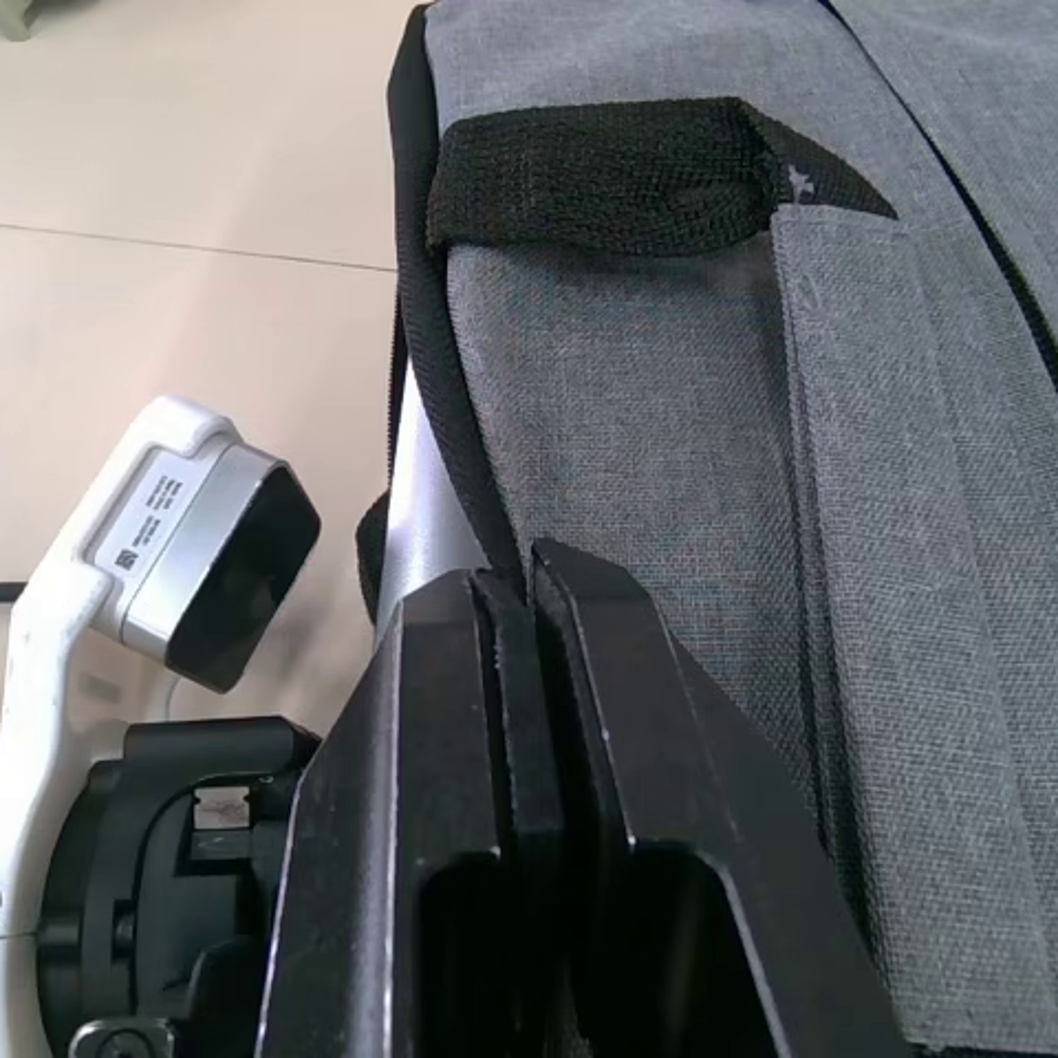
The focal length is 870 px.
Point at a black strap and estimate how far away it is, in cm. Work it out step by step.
Position in the image: (679, 177)
Endpoints: (432, 191), (852, 168)
Span in pixels = √((852 - 432)² + (191 - 168)²) = 421 px
Real span ≈ 6.0 cm
Distance from the camera = focal length × real span / span in pixels = 870 × 6.0 / 421 = 12.4 cm
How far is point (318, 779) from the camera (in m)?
0.064
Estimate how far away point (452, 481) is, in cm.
10.8
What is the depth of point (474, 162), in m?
0.128
